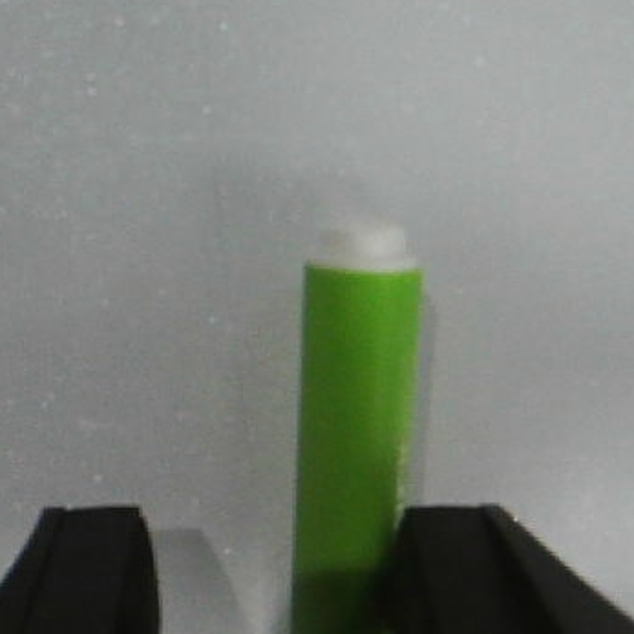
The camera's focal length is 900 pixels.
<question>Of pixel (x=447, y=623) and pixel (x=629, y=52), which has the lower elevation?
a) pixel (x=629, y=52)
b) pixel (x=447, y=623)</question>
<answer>a</answer>
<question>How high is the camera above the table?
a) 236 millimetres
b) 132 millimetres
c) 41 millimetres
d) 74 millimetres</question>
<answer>b</answer>
